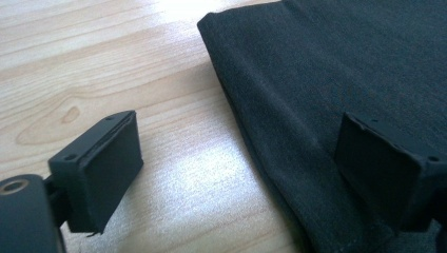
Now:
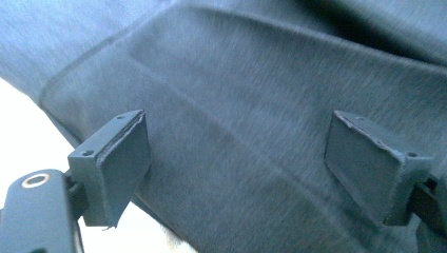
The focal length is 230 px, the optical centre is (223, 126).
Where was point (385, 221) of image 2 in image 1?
on the gripper
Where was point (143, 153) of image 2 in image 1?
moved
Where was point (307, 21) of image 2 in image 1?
out of view
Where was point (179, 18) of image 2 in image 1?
out of view
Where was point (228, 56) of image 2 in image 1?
out of view
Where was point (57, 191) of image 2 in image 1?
on the gripper
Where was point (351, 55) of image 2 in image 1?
out of view
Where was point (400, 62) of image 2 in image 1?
out of view
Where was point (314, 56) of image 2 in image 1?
out of view
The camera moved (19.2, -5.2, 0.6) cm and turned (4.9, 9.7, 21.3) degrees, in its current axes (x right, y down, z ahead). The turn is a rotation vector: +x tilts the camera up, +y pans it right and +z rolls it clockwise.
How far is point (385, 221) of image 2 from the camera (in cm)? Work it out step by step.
In image 1: it moves with the camera, so can't triangulate
Estimated depth ≈ 7.2 cm
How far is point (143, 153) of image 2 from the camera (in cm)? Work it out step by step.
In image 1: it moved, so can't triangulate
Estimated depth ≈ 10.1 cm
